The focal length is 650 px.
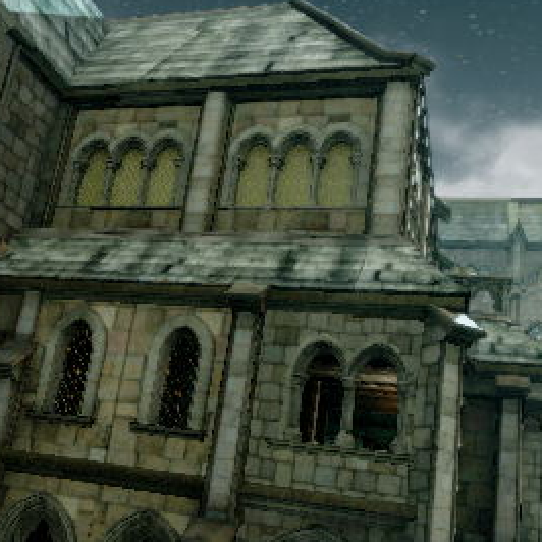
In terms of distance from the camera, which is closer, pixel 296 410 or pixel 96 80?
pixel 296 410

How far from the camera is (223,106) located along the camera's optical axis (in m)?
15.5

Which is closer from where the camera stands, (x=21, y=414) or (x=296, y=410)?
(x=296, y=410)

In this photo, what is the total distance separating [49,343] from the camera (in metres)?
13.1

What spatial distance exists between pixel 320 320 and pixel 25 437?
6253mm

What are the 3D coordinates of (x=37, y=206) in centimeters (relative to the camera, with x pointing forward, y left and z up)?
(1611, 572, 154)

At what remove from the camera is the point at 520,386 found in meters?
14.5

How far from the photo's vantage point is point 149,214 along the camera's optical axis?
1530 cm

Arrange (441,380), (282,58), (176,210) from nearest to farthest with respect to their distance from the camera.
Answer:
1. (441,380)
2. (176,210)
3. (282,58)

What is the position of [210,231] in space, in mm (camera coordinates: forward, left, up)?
(14604, 1338, 853)

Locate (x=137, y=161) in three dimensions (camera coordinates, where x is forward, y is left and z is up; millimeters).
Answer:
(28615, 5782, 4655)

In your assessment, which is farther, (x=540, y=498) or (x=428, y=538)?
(x=540, y=498)

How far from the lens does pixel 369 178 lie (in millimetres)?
13957

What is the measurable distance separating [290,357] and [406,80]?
22.1 ft

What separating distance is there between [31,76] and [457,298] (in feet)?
37.7

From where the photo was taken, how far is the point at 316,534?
10.5 metres

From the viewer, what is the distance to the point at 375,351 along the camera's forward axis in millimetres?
11353

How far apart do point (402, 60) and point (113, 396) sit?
9.32m

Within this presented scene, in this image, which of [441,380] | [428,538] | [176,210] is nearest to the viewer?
[428,538]

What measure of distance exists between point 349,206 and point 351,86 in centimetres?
286

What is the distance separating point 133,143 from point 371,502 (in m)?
10.4

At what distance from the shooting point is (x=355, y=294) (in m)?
11.5

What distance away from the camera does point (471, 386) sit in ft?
50.1
